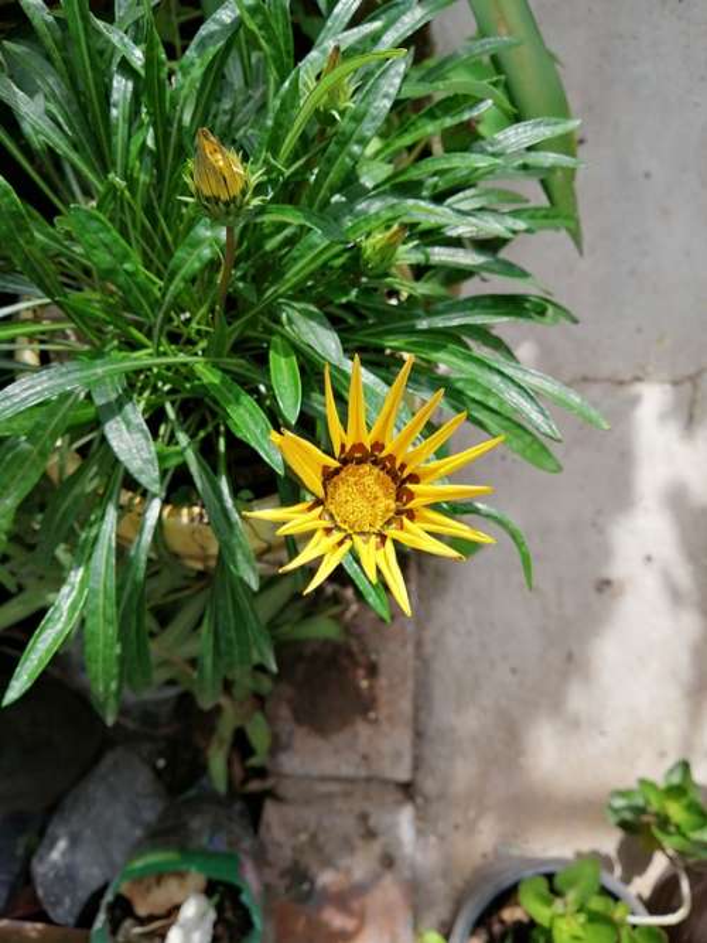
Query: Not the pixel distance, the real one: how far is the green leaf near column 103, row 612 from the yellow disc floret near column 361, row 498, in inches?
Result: ~5.0 inches
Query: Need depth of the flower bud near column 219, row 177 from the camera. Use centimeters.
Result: ~51.4 centimeters
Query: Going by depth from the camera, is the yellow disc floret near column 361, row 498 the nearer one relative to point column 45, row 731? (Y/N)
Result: Y
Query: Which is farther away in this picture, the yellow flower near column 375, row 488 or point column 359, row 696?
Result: point column 359, row 696
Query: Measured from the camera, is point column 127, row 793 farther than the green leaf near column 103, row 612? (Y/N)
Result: Y
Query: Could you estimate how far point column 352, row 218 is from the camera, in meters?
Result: ~0.594 meters
